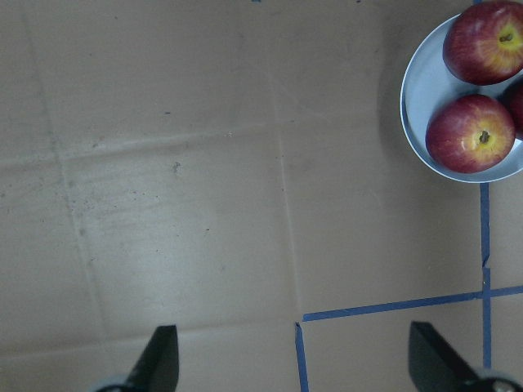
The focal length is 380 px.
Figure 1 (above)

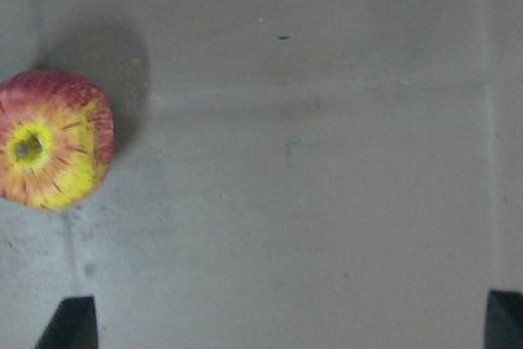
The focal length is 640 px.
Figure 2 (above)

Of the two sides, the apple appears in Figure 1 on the right.
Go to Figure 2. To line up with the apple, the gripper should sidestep left.
